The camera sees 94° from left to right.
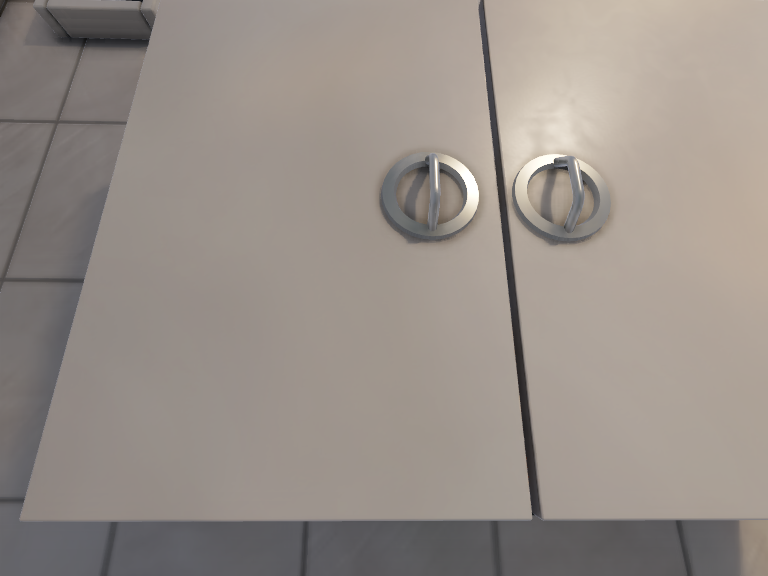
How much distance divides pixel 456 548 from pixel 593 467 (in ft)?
0.76

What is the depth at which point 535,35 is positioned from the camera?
0.34 m

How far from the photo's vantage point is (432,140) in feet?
1.00

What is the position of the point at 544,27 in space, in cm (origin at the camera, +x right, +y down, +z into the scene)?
(15.4, -25.0, 34.7)

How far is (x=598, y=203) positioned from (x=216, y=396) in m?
0.32

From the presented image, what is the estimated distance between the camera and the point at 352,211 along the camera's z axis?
0.925 feet

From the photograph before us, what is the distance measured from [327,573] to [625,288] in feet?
1.30

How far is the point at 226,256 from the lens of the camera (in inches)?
10.56

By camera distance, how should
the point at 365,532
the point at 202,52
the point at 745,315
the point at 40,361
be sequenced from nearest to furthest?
1. the point at 745,315
2. the point at 202,52
3. the point at 365,532
4. the point at 40,361

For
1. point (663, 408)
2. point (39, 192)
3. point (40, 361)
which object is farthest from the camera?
point (39, 192)

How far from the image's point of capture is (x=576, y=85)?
326 mm

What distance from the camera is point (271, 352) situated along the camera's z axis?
0.25 meters

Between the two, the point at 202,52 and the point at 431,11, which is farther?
the point at 431,11

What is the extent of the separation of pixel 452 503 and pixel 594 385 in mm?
123

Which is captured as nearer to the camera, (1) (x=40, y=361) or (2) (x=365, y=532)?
(2) (x=365, y=532)

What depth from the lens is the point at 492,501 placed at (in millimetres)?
223

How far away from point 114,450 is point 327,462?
134 millimetres

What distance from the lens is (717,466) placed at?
23.2cm

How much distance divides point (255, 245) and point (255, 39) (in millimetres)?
209

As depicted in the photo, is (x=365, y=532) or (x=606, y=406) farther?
(x=365, y=532)

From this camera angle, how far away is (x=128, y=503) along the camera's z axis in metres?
0.22

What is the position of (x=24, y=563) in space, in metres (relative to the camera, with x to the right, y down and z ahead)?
(-0.371, 0.284, 0.373)

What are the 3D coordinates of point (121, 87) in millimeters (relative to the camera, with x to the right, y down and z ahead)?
(-409, -313, 563)
